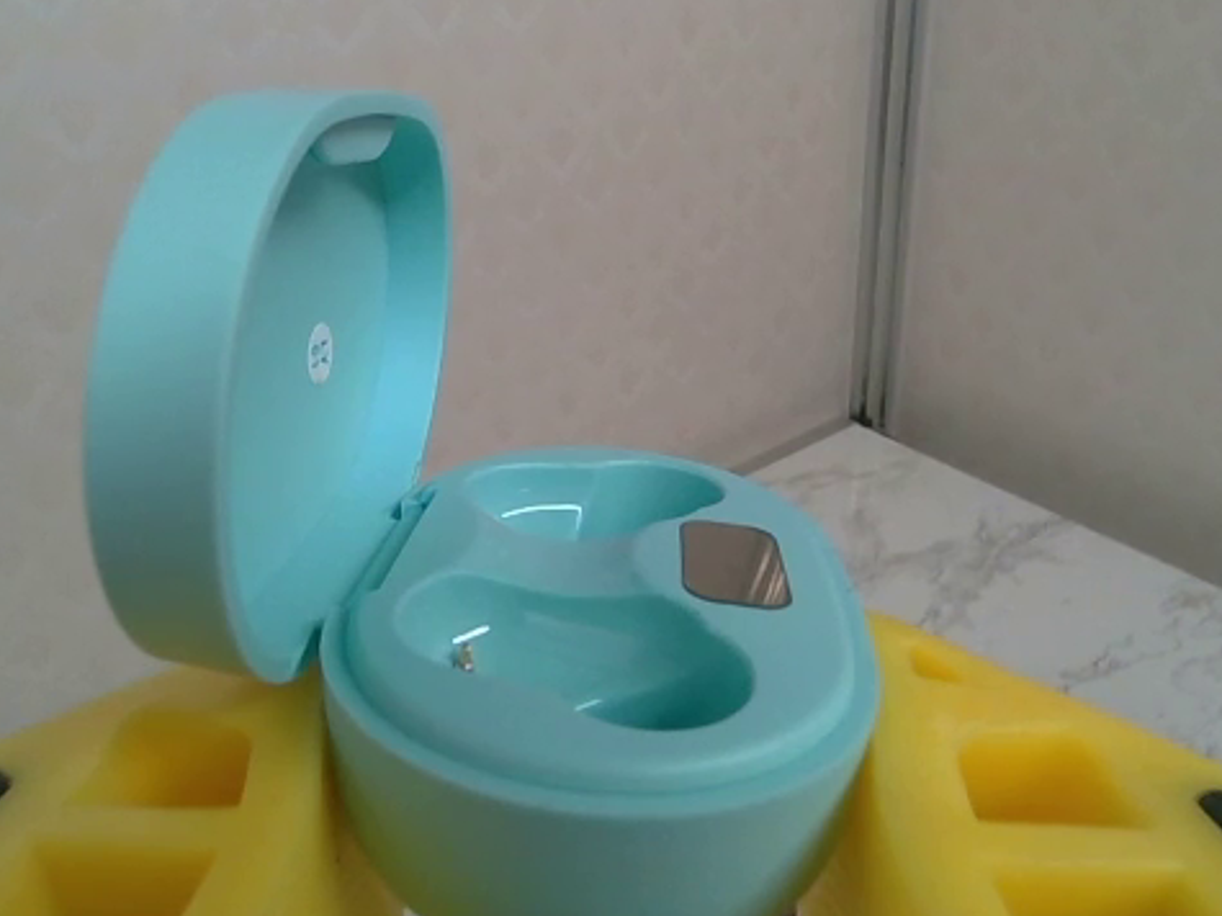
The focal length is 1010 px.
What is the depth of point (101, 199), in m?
0.563
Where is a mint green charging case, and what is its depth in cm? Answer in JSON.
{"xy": [592, 742], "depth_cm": 5.8}
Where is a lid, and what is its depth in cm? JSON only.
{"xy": [263, 407], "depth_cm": 8.0}
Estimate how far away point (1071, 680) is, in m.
0.682
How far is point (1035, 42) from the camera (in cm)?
83.5
